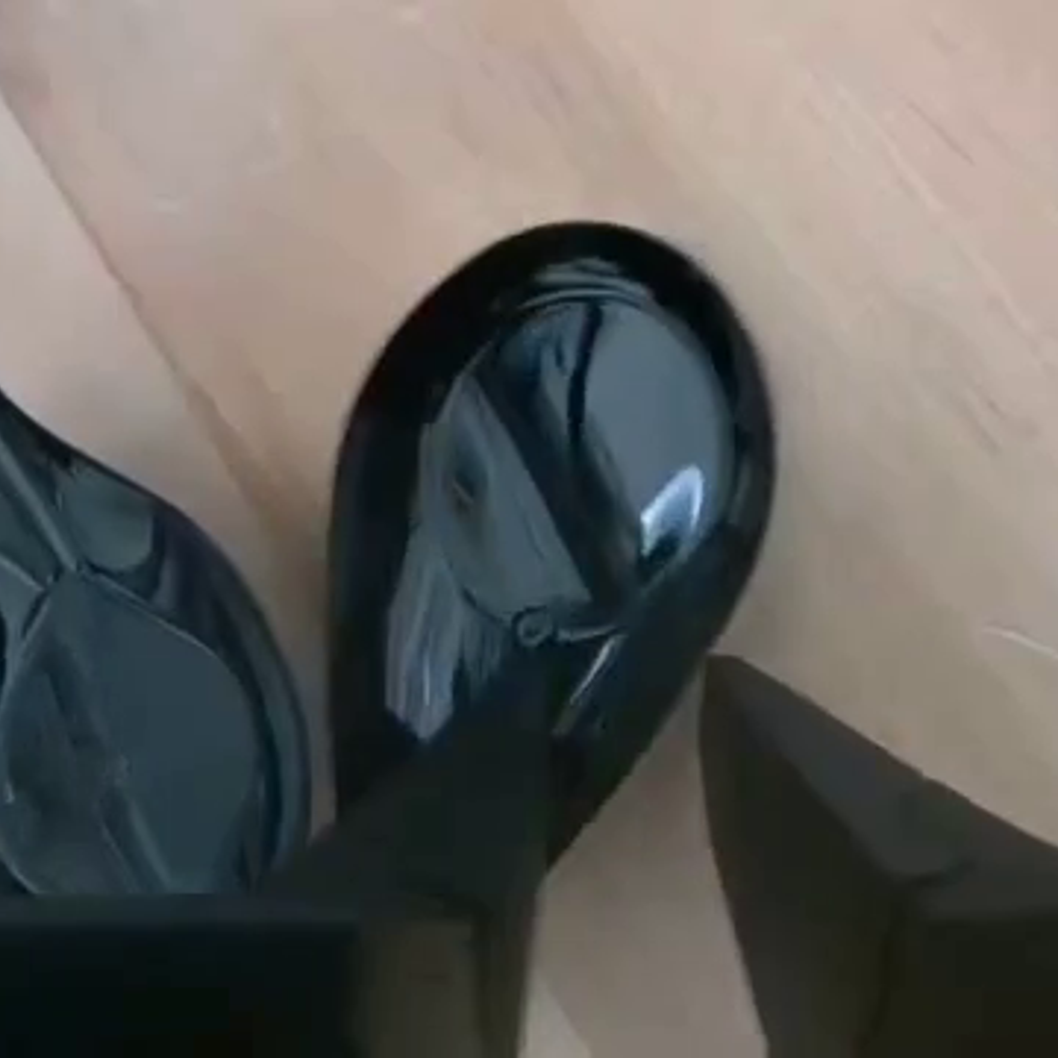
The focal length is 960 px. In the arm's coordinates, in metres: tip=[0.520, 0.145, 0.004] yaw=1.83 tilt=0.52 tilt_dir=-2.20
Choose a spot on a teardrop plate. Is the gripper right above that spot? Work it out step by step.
Teardrop plate: at (562, 504)
Spot straight below the gripper: (631, 697)
Gap right in the image ≈ -0.006 m
Gap up in the image ≈ 0.022 m
Image right, in the arm's axes = (cos(yaw), sin(yaw)) = (cos(1.83), sin(1.83)) = (-0.256, 0.967)
Image up, in the arm's axes = (-sin(yaw), cos(yaw)) = (-0.967, -0.256)
Move = gap right × image right + gap up × image up = -0.006 × (-0.256, 0.967) + 0.022 × (-0.967, -0.256) = (-0.020, -0.011) m
Goal = tip + move = (0.520, 0.145) + (-0.020, -0.011) = (0.500, 0.134) m
Length of the move = √((-0.020)² + (-0.011)²) = 0.023 m
Lined up (within 0.02 m)? 0.023 ≥ 0.02, so no
